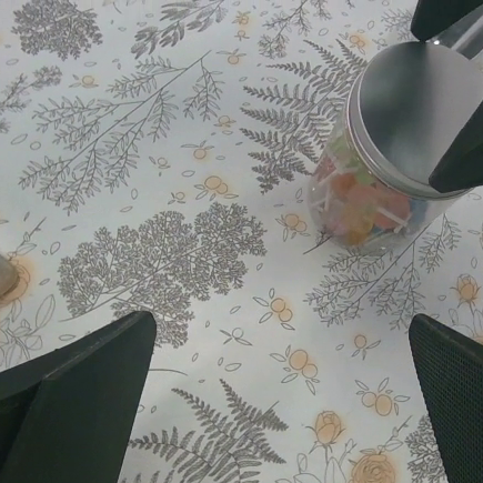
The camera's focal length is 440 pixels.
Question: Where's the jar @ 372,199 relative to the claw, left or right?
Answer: Right

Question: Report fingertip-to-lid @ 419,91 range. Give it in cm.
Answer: 14.6 cm

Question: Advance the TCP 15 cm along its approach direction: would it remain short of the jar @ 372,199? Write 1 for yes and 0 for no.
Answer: 0

